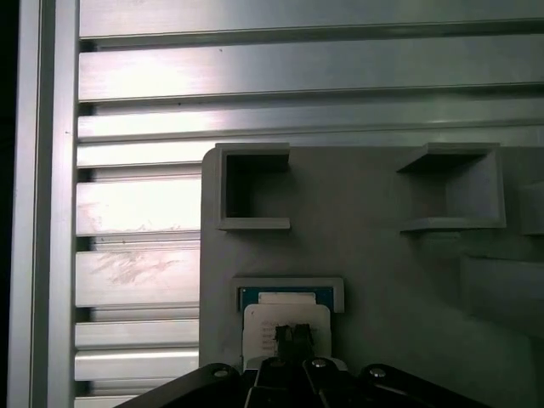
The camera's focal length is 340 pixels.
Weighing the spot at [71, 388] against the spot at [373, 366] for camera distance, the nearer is the spot at [373, 366].
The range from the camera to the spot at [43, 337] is 187 mm.
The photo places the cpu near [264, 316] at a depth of 165 mm.
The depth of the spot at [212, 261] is 183 mm.
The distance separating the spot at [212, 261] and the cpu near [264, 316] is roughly 42 mm.
